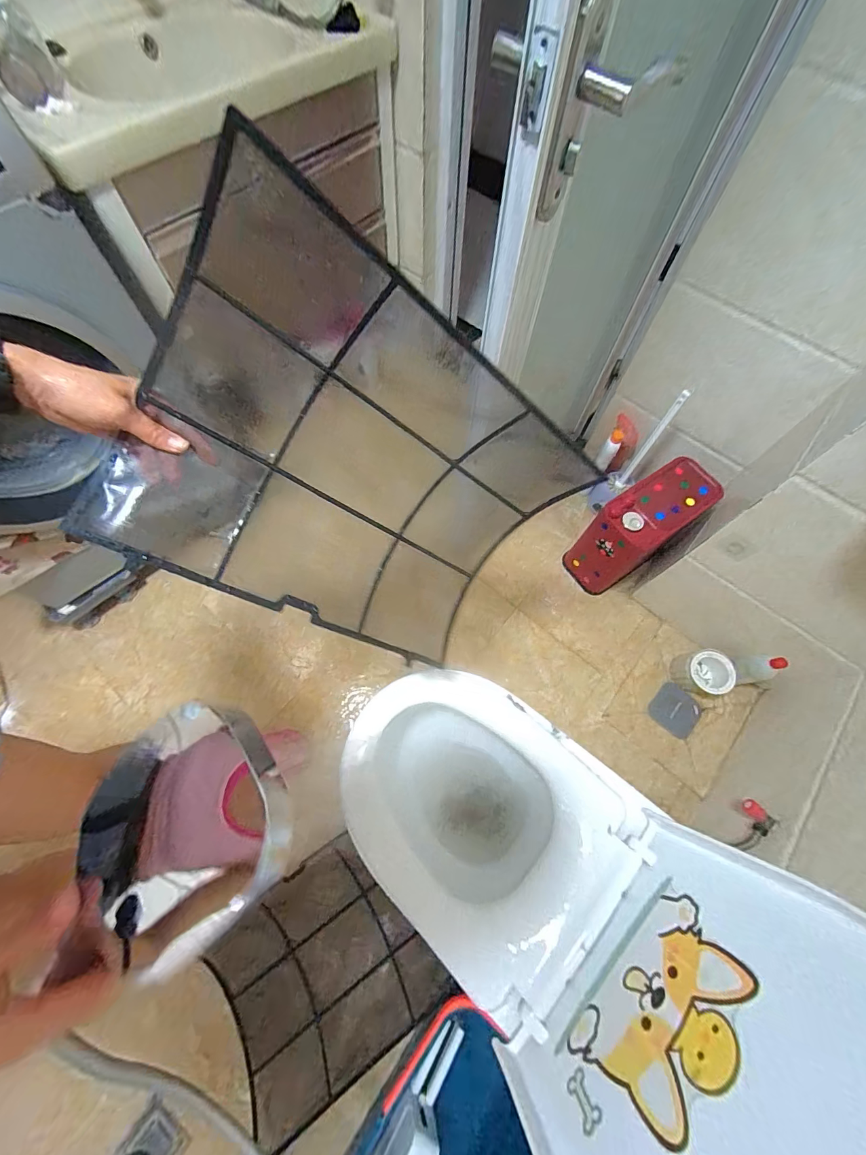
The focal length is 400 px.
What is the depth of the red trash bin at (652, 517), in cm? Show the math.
Endpoints: (571, 576), (703, 469)
Real size ≈ 47.5 cm
Apparent size = √((703 - 571)² + (576 - 469)²) = 170 px
Distance from the camera = focal length · real size / apparent size = 400 · 47.5 / 170 = 111.8 cm
